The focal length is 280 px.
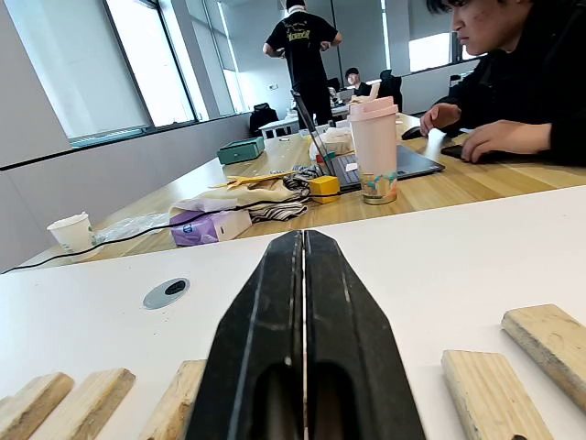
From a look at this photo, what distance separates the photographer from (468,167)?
590 mm

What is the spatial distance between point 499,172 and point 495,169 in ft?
0.09

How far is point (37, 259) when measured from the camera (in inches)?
26.19

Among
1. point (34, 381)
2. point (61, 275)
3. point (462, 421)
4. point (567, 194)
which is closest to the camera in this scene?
point (462, 421)

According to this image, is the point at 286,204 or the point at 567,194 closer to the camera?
the point at 567,194

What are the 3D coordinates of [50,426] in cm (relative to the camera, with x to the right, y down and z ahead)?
(-18.0, 14.3, 19.8)

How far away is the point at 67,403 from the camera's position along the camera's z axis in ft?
0.71

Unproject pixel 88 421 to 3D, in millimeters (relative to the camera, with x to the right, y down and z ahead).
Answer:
(-154, 140, 202)

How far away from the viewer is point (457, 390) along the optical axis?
162 mm

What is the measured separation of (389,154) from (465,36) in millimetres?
427

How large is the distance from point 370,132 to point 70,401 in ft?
1.59

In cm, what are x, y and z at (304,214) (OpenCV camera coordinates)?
(1.3, -3.1, 54.8)

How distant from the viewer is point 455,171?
57.8 centimetres

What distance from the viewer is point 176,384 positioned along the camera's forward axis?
20.7 centimetres

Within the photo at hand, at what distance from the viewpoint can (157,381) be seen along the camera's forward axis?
0.805ft

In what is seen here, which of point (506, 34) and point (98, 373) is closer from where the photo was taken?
point (98, 373)

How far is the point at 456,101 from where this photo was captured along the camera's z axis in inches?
30.10

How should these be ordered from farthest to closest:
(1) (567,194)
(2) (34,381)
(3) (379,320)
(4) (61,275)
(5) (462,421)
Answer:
(4) (61,275), (1) (567,194), (2) (34,381), (5) (462,421), (3) (379,320)

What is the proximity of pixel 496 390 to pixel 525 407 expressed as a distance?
0.01m

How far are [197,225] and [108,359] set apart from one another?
247 millimetres

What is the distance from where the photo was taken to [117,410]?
0.23m

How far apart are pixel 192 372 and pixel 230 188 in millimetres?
413
